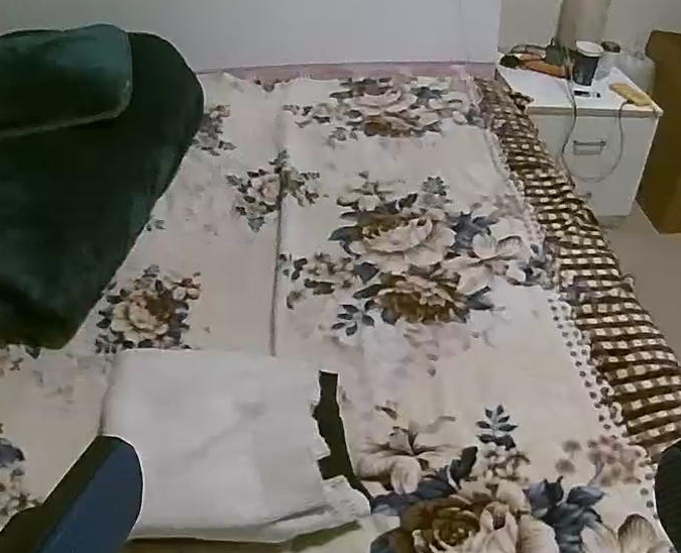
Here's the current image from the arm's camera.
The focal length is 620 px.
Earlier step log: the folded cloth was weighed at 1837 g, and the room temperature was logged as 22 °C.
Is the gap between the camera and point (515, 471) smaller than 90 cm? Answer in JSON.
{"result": true}

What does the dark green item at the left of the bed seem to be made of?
It seems to be made of soft, plush fabric.

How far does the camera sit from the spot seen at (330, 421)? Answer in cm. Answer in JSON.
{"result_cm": 74.2}

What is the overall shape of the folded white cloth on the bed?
Roughly rectangular

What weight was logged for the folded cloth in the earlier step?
The folded cloth was logged at 1837 g.

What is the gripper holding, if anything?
Nothing, it appears empty

